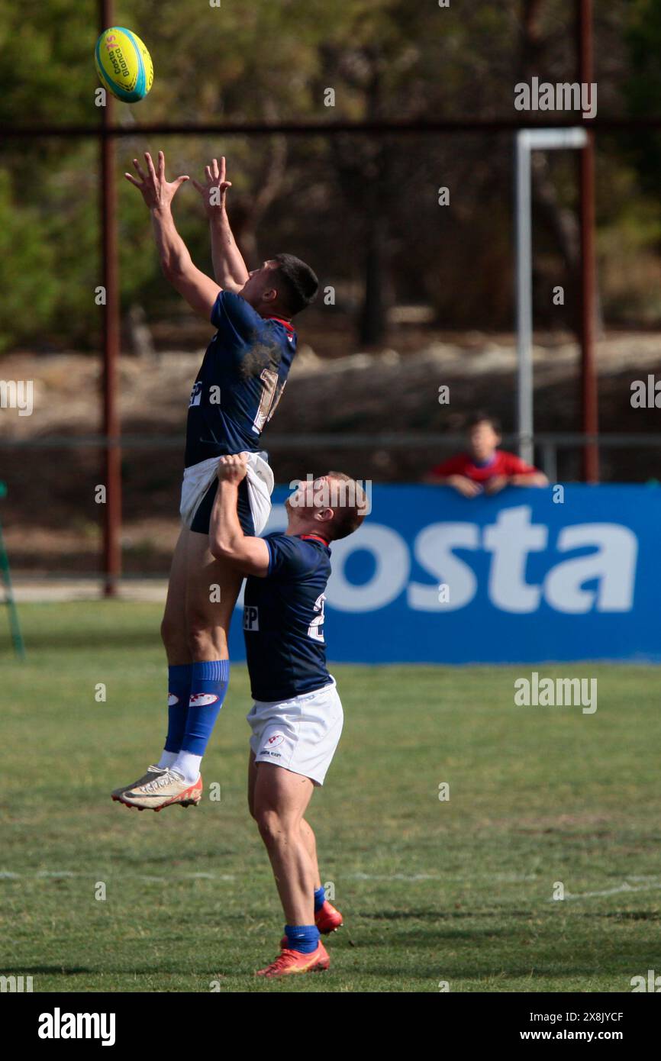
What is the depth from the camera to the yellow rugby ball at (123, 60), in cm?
659.4
